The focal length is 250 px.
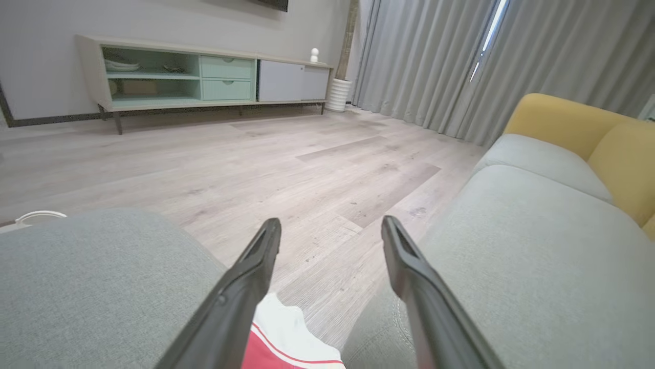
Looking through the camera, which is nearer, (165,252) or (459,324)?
(459,324)

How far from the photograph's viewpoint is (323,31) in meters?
2.67

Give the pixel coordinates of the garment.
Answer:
(288, 343)

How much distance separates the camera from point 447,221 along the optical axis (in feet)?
2.00

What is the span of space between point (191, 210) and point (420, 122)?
2.96 meters

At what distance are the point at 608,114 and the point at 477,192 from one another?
180.8cm

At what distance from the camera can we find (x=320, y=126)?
7.780ft

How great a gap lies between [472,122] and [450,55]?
0.77 metres

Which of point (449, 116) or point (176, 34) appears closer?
point (176, 34)

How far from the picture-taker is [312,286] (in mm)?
789

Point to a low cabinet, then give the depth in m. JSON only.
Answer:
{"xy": [204, 77], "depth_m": 1.664}

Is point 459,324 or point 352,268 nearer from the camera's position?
point 459,324

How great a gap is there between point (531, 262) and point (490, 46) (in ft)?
9.87

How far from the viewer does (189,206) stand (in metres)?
1.02

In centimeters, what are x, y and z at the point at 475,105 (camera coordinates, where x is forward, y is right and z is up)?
(278.8, 164.6, 111.4)

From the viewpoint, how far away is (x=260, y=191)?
1205 mm

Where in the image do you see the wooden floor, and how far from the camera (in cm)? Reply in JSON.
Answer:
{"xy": [256, 164], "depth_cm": 144.3}

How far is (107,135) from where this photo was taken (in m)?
1.43

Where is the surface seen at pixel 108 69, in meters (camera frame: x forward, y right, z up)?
(1.359, -1.230, 0.757)

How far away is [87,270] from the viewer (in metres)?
0.29
